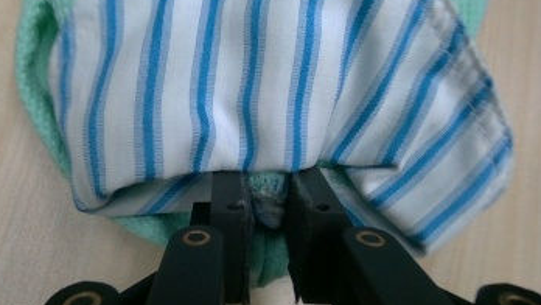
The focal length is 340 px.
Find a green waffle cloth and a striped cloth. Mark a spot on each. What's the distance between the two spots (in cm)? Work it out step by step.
Green waffle cloth: pixel (269, 259), depth ~ 9.4 cm
Striped cloth: pixel (254, 77), depth ~ 8.8 cm
Offset in the image plane ~ 4.9 cm
Depth offset = 9.4 - 8.8 = 0.6 cm
Total distance = sqrt(offset in the image plane**2 + depth offset**2) = sqrt(4.9**2 + 0.6**2) = 4.9 cm
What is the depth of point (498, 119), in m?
0.085
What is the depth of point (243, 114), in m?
0.089
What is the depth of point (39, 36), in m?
0.097
